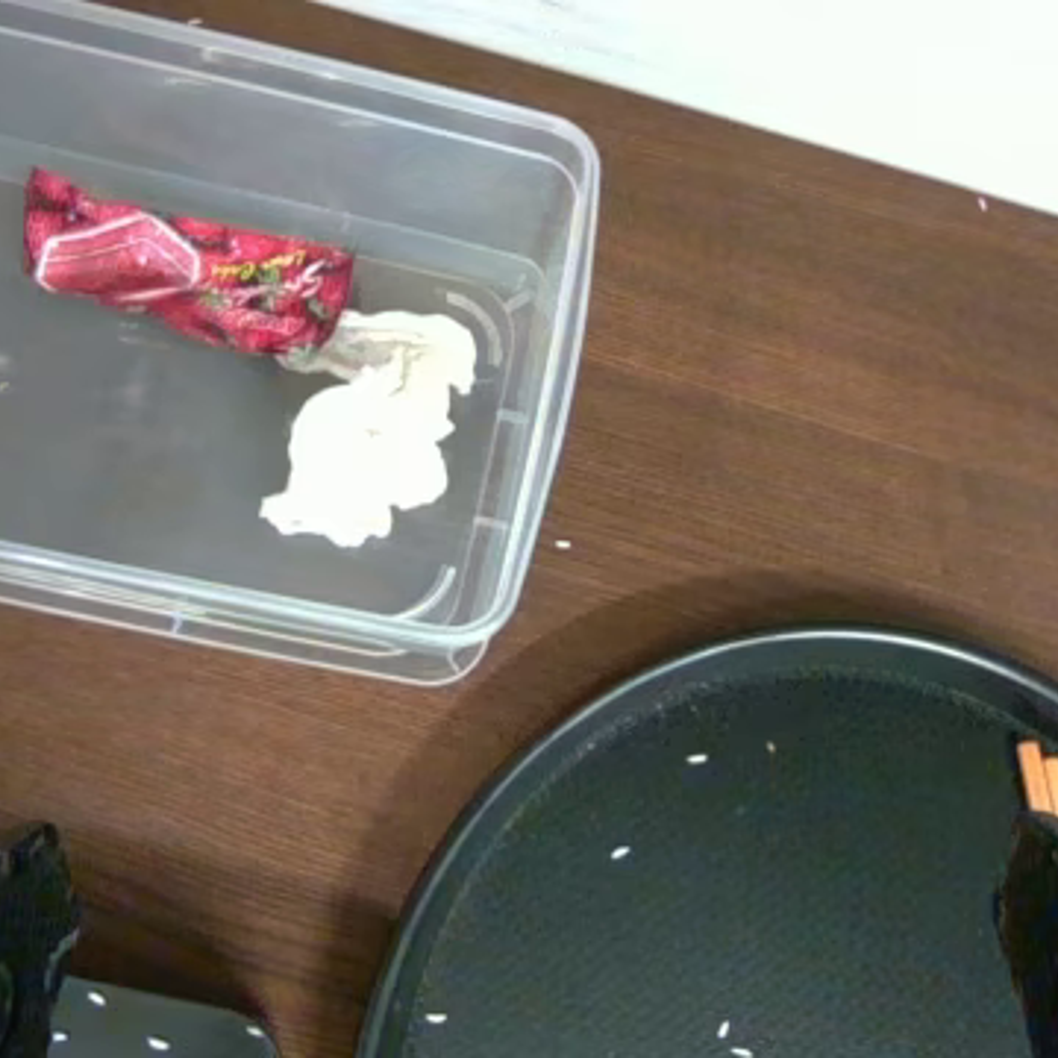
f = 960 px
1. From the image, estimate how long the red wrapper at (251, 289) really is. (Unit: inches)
approximately 5.3 inches
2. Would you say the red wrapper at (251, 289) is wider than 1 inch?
yes
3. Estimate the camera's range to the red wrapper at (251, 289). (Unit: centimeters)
approximately 38.0 centimeters
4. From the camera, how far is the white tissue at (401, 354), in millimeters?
approximately 372 millimeters
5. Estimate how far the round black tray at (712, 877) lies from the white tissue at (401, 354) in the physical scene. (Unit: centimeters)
approximately 23.3 centimeters
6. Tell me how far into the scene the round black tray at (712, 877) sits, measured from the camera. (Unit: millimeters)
approximately 359 millimeters
